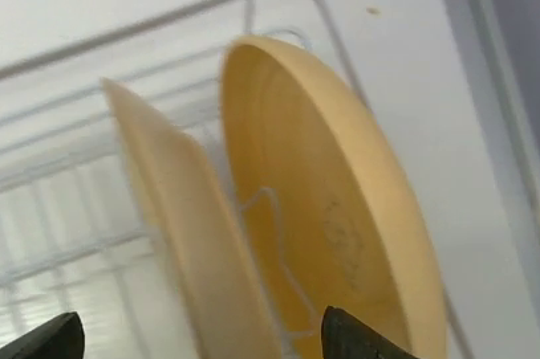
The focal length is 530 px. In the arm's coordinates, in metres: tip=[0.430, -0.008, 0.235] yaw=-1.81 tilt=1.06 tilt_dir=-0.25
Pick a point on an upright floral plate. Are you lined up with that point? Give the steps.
Upright floral plate: at (191, 278)
Where the gripper would land if lowered straight down: (202, 323)
Error right in the picture ≈ -0.003 m
Error up in the picture ≈ 0.013 m
Picture right, in the arm's axes = (cos(yaw), sin(yaw)) = (cos(-1.81), sin(-1.81)) = (-0.237, -0.972)
Picture up, in the arm's axes = (-sin(yaw), cos(yaw)) = (0.972, -0.237)
Move = error right × picture right + error up × picture up = -0.003 × (-0.237, -0.972) + 0.013 × (0.972, -0.237) = (0.013, 0.000) m
Goal = tip + move = (0.430, -0.008) + (0.013, 0.000) = (0.443, -0.008) m
Distance to move = √(0.013² + 0.000²) = 0.013 m
Lined up (within 0.02 m)? 0.013 < 0.02, so yes
